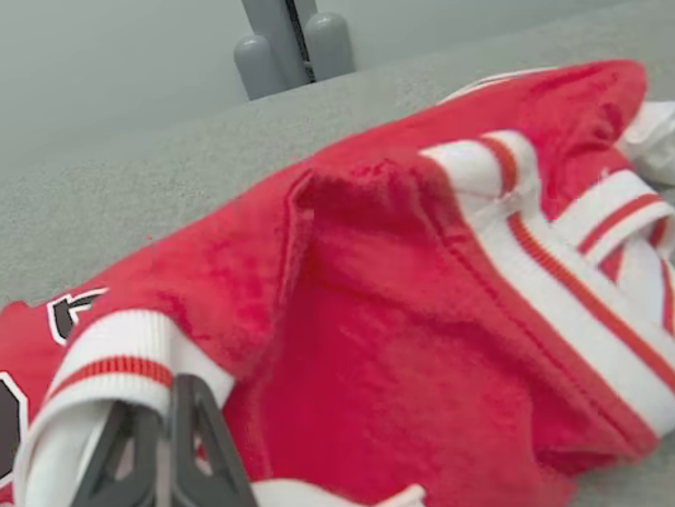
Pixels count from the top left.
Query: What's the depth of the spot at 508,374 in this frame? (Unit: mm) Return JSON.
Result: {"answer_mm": 162}
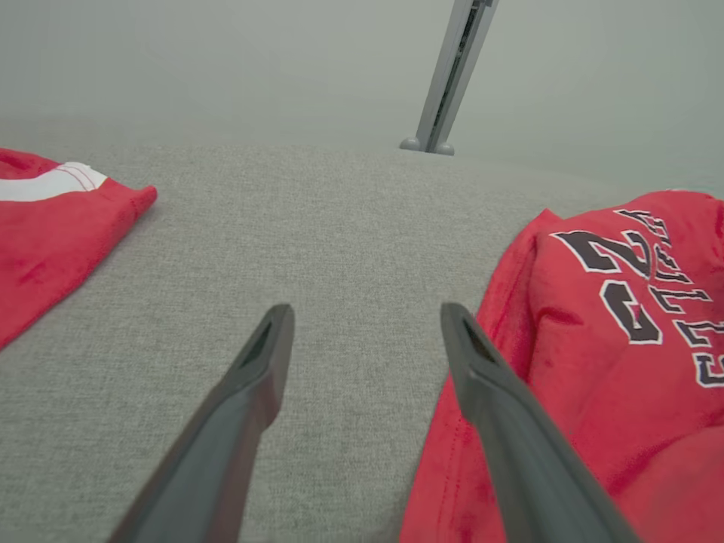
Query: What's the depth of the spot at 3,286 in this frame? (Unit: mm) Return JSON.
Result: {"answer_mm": 176}
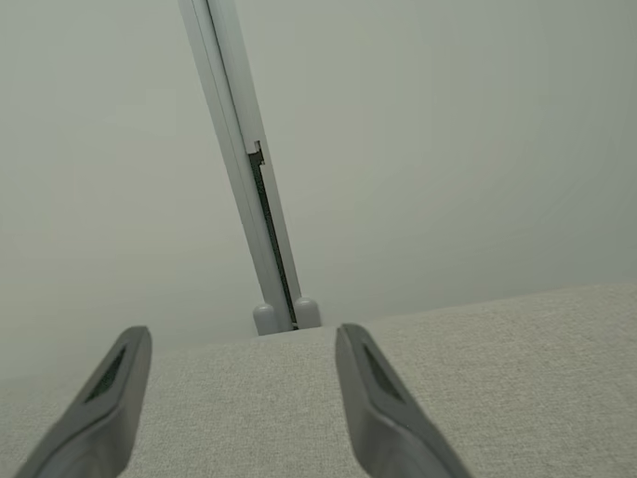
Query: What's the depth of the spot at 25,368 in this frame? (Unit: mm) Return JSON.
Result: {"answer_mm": 811}
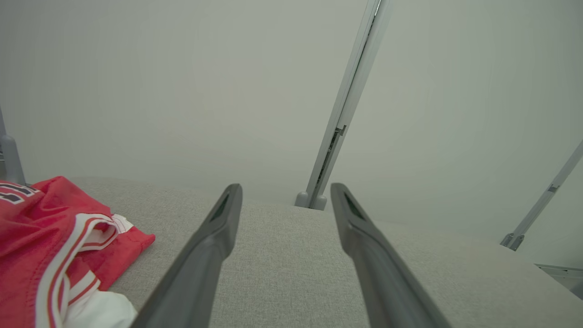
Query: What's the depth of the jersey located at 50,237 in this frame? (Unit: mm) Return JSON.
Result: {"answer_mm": 148}
